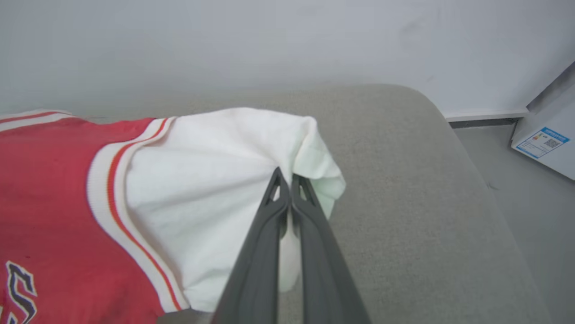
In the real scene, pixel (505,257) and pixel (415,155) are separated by sixteen centimetres, point to point.
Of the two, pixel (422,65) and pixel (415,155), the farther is pixel (422,65).
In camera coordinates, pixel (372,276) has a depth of twenty-three centimetres.
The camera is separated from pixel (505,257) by twenty-four centimetres.
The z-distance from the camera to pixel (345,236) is twenty-five centimetres.
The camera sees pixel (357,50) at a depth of fifty-two centimetres.
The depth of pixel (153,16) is forty-two centimetres.
